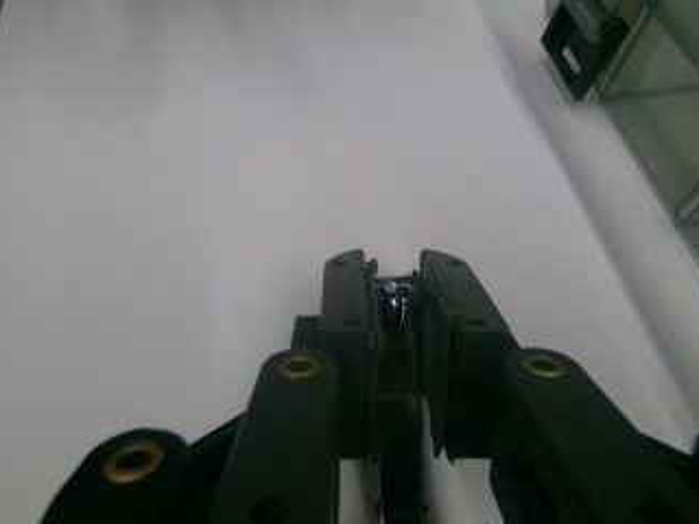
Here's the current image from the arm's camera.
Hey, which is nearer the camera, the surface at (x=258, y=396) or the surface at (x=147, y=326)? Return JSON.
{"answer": "surface at (x=258, y=396)"}

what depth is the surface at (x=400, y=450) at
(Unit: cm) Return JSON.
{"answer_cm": 7.6}

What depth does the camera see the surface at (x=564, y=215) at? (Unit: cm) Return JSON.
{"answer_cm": 12.8}

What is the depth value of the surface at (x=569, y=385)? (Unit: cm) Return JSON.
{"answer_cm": 6.3}

